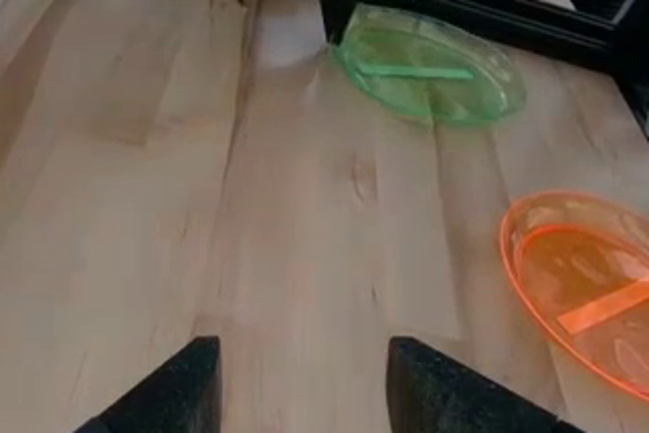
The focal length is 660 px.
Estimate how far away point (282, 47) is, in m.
0.482
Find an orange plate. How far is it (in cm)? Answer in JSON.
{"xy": [629, 302], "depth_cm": 38.1}
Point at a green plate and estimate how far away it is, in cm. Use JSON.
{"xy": [419, 63], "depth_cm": 51.6}
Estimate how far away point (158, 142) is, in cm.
37.5
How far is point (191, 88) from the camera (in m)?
0.420
